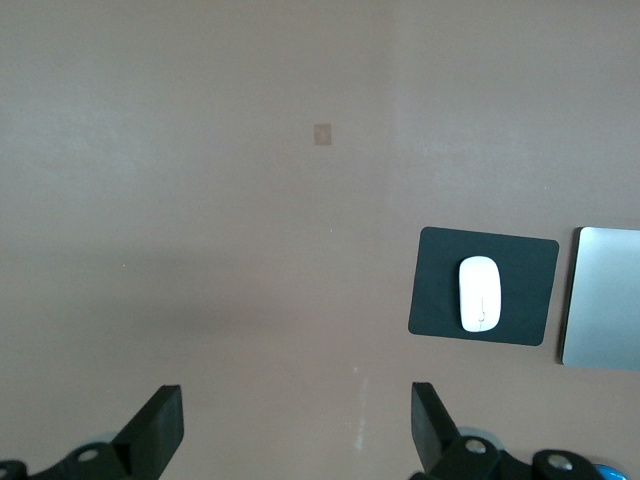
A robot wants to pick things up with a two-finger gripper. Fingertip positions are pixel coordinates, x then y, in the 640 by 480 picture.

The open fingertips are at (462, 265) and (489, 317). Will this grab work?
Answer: No

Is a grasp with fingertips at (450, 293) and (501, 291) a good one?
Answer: Yes

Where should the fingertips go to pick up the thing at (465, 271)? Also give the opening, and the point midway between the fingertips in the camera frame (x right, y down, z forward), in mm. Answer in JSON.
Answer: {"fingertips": [[452, 312], [502, 276]], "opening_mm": 90, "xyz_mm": [227, 74, 568]}

